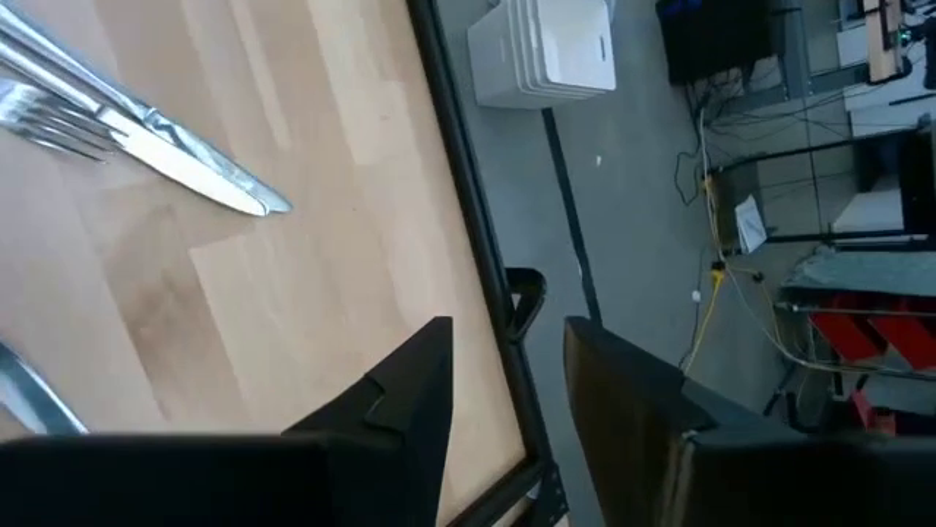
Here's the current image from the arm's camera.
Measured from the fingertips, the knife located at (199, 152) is 29.8 cm away.
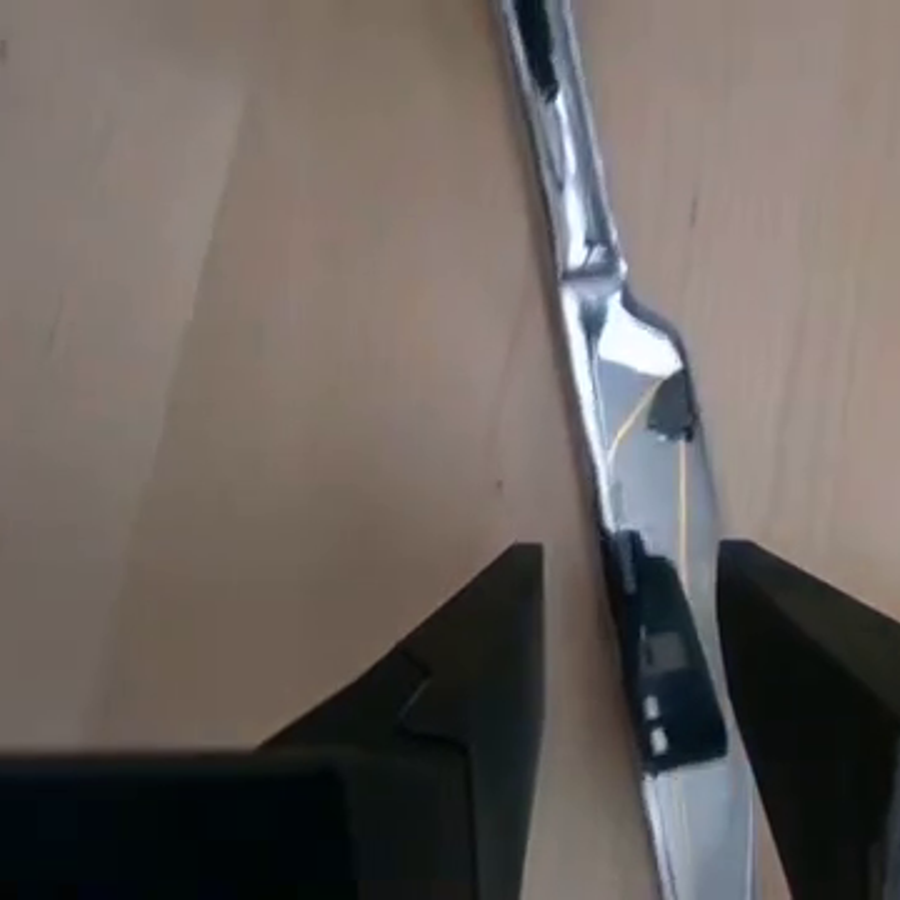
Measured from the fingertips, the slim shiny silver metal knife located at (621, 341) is 3.9 cm away.
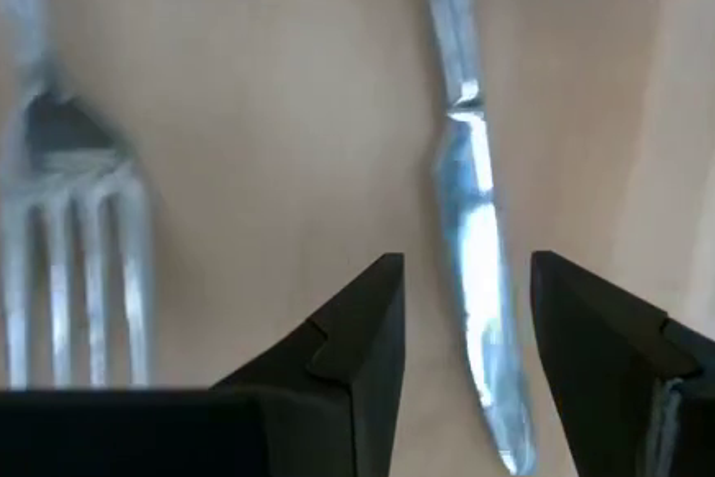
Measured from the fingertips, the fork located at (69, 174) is 9.0 cm away.
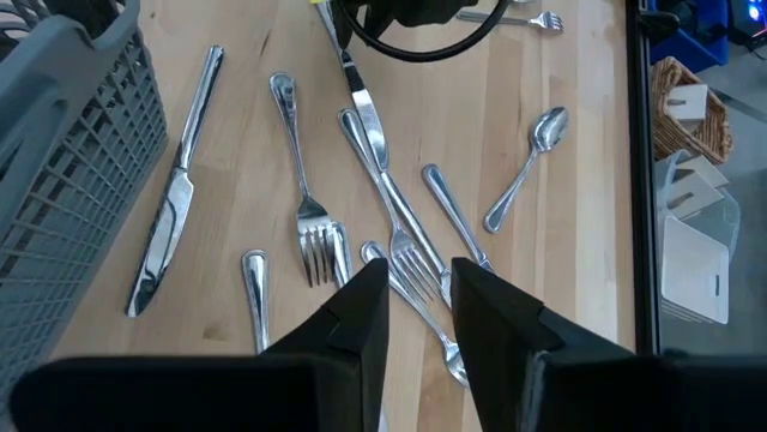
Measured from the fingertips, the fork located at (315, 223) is 21.5 cm away.
